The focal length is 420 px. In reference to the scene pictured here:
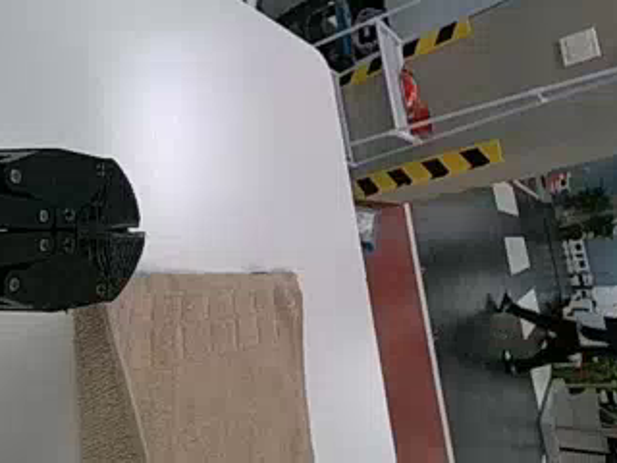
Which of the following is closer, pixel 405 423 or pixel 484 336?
pixel 405 423

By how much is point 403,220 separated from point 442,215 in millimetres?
962

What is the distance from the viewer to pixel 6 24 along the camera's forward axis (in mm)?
272

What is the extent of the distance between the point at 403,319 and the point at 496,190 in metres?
4.321

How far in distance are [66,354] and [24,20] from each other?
0.237 meters

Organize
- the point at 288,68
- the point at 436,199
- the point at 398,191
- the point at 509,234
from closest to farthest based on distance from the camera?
the point at 288,68 < the point at 398,191 < the point at 436,199 < the point at 509,234

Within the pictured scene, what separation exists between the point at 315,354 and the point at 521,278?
6989mm

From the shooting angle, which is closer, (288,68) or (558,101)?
(288,68)

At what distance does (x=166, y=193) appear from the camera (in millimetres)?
356

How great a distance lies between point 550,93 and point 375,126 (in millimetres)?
807

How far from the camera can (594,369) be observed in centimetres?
722.3

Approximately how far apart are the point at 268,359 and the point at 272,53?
37.1cm

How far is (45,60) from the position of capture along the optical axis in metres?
0.290

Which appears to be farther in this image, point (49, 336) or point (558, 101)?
point (558, 101)

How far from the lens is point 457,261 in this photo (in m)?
4.015

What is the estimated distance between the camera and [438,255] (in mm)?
3560

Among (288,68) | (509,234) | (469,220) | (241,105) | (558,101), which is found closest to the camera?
(241,105)

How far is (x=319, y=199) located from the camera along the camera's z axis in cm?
55.3

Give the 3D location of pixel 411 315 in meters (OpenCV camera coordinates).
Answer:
(0.689, 0.566, 2.865)

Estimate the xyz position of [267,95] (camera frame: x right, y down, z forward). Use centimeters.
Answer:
(-5.1, -16.4, 50.1)

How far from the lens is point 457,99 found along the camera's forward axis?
2.033 metres

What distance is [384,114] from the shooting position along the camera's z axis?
224.1 centimetres

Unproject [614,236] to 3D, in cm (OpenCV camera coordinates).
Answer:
(833.8, 13.1, 1188.6)
